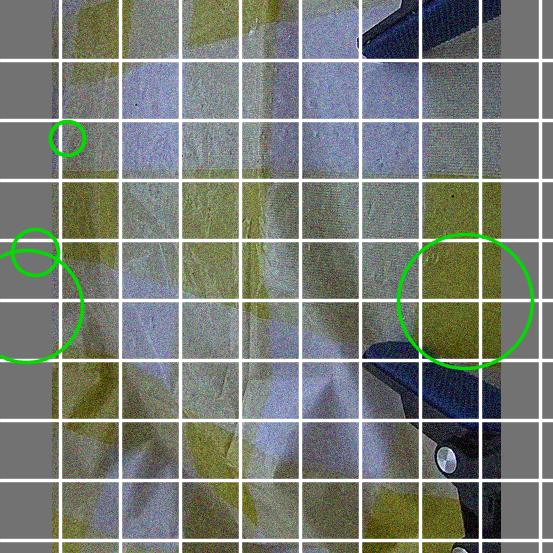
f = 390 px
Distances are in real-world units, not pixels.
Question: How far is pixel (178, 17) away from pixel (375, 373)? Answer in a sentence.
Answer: I'd say 18.2 cm.

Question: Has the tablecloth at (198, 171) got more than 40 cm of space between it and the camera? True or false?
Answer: False

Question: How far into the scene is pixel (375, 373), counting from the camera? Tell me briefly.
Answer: Looks like 11.2 cm.

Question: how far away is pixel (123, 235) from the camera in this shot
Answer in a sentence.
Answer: It's roughly 20.5 cm from the lens.

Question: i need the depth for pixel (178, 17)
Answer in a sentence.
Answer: It's 15.9 cm away.

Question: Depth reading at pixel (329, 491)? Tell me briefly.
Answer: 13.9 cm or so.

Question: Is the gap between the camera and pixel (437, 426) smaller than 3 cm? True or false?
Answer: False

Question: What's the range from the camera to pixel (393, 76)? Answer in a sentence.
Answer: I'd say 10.9 cm.

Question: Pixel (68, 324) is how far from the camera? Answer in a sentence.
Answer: Pixel (68, 324) sits about 23.1 cm away.

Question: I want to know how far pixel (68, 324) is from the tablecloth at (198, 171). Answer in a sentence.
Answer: My estimate is 14.6 cm.

